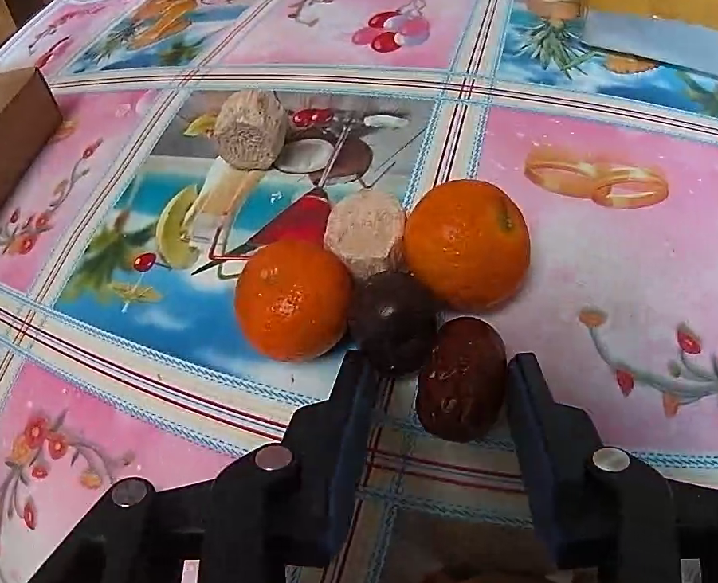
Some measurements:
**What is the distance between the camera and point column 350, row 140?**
Around 0.184 metres.

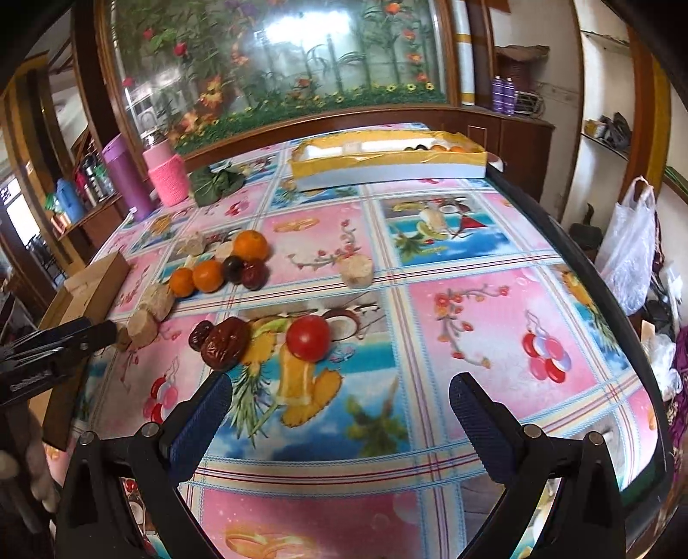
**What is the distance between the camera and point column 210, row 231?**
Around 0.331 metres.

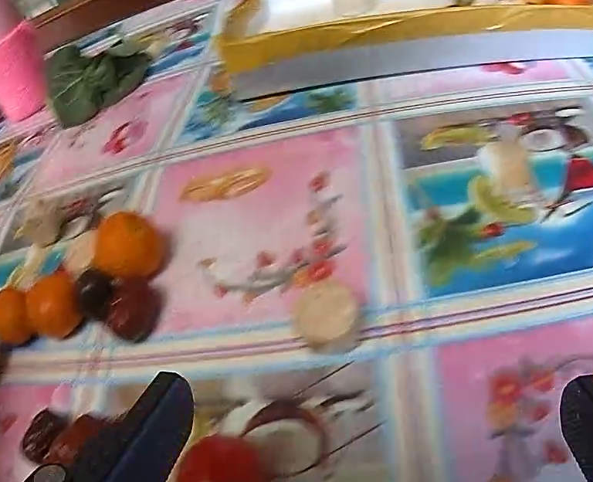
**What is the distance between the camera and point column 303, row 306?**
Around 0.178 metres.

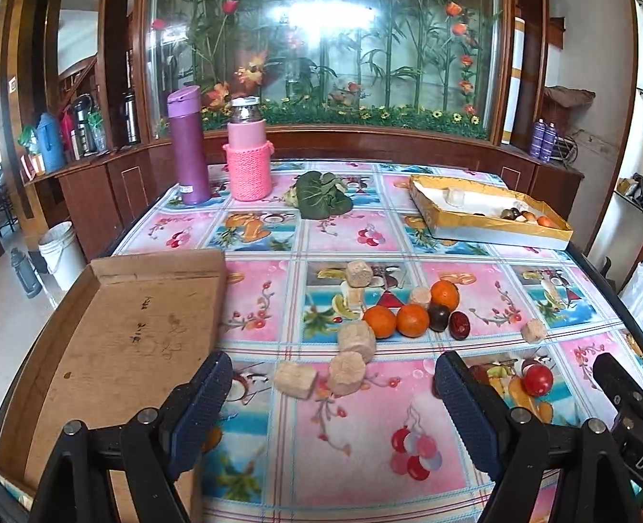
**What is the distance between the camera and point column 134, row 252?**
Around 0.393 metres.

